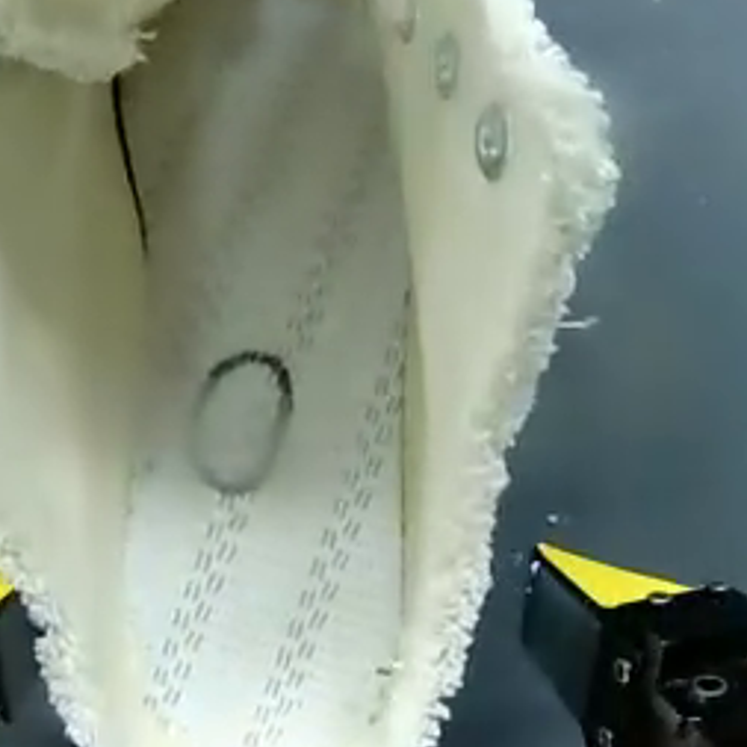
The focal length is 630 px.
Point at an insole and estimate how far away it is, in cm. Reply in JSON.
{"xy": [261, 586], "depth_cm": 13.2}
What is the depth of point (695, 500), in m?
0.146
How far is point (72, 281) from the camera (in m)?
0.119
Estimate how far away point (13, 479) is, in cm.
9.4
